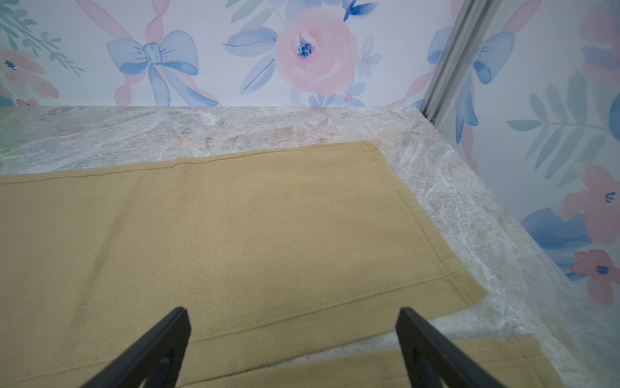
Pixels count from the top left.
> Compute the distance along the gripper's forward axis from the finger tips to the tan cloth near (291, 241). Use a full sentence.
Ignoring sideways offset, the tan cloth near (291, 241) is ahead of the fingertips along the gripper's axis by 10.4 centimetres.
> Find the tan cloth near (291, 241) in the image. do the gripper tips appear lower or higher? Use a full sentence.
In the image, the gripper tips appear lower than the tan cloth near (291, 241).
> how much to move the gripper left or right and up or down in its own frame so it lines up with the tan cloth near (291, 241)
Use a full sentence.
The sideways and vertical offset from the gripper's axis to the tan cloth near (291, 241) is 0.8 centimetres to the left and 4.3 centimetres down.
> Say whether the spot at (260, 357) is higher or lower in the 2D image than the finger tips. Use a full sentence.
In the 2D image, the spot at (260, 357) appears lower than the finger tips.
